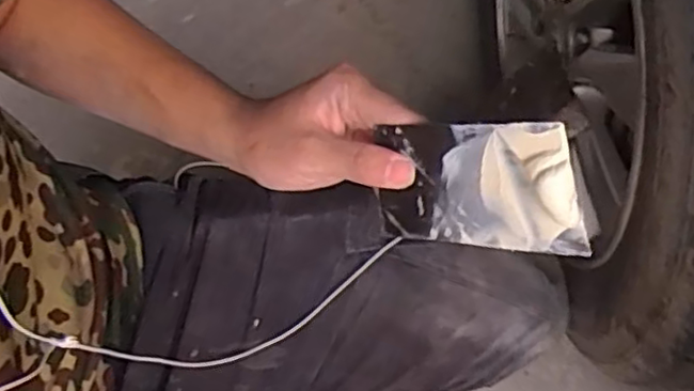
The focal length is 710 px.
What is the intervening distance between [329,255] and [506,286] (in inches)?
6.38

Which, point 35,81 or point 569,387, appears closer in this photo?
point 35,81

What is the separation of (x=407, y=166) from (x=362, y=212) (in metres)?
0.192

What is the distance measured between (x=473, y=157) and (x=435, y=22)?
0.699 metres

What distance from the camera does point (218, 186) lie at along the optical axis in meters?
0.602

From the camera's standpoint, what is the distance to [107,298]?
49.4cm

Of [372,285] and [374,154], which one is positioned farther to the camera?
[372,285]

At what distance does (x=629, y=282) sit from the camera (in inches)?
19.95

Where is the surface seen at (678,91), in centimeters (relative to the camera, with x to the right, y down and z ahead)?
(18.7, -5.9, 39.9)

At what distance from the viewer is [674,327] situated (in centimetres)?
47.0

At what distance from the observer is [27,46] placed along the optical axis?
46.6cm

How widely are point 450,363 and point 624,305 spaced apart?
153 millimetres

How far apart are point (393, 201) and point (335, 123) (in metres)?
0.058

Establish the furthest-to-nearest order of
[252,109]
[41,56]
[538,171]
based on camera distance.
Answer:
[41,56] > [252,109] > [538,171]

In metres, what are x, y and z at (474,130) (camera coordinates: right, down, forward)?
(0.063, -0.032, 0.348)

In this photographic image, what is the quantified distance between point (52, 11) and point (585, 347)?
0.517 m

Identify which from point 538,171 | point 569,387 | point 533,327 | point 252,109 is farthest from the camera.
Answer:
point 569,387

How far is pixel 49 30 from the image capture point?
46.0cm

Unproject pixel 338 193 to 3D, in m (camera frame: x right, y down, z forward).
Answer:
(-0.007, -0.001, 0.575)

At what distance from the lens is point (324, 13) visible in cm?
102.5

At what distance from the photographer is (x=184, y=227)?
544mm

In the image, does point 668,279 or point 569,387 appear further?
point 569,387

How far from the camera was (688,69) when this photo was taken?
0.387 metres
